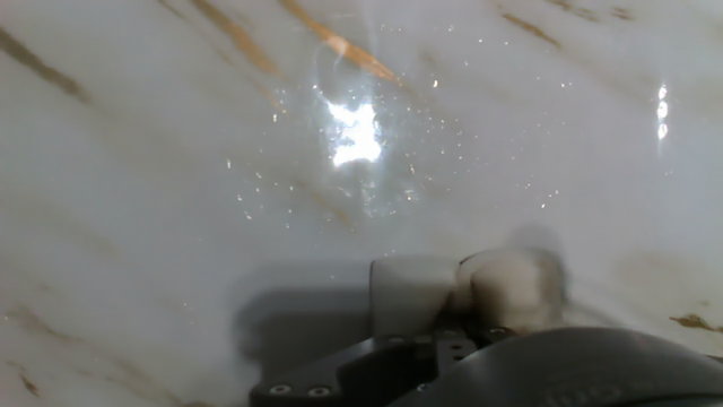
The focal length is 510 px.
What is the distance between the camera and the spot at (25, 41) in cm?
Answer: 20.1cm
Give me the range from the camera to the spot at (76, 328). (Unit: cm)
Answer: 20.1cm
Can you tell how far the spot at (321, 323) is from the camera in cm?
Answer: 21.1cm
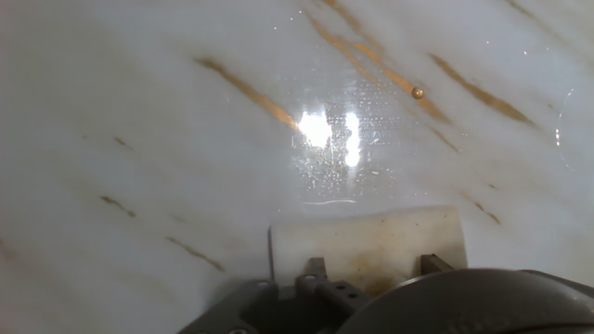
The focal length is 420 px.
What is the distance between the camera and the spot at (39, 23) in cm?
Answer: 25.1cm
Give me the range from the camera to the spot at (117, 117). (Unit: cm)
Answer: 24.6cm
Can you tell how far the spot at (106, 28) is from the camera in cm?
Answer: 25.1cm
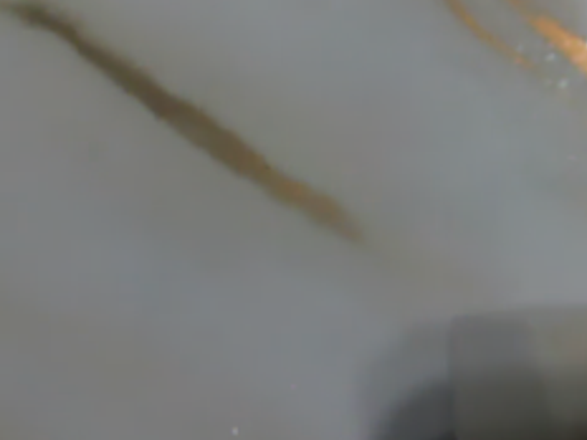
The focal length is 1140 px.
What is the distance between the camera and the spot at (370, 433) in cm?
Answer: 23.9cm
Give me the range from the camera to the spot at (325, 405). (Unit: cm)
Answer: 24.1cm
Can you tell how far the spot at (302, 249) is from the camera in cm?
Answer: 24.3cm
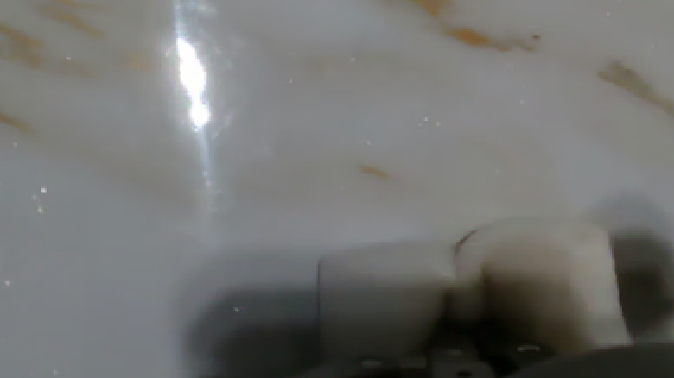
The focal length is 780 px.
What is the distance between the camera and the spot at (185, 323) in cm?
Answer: 20.9cm
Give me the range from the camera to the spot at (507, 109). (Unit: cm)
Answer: 22.1cm
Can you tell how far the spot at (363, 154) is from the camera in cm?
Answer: 21.5cm
